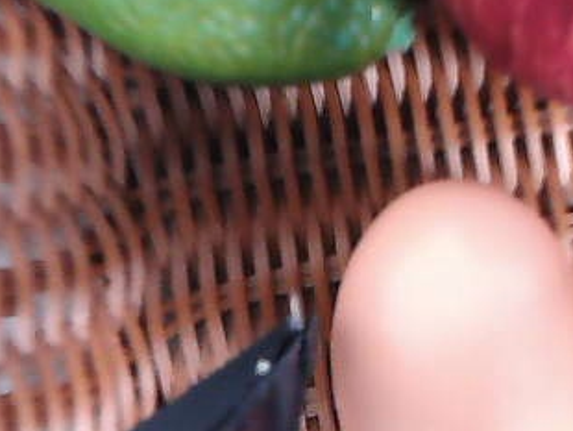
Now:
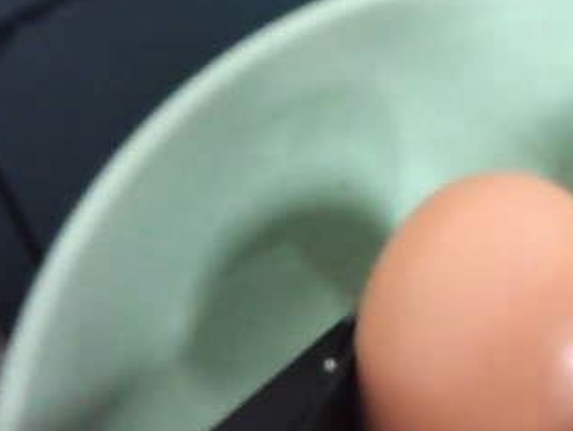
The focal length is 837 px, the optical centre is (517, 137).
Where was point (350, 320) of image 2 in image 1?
on the gripper
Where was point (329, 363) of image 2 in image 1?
on the gripper
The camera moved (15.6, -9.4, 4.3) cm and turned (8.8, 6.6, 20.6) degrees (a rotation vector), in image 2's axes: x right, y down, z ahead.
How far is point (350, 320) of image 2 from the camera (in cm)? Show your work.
Same point in image 1: it moves with the camera, so can't triangulate
Depth: about 12.3 cm
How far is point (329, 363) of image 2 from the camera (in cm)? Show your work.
Same point in image 1: it moves with the camera, so can't triangulate
Depth: about 10.8 cm
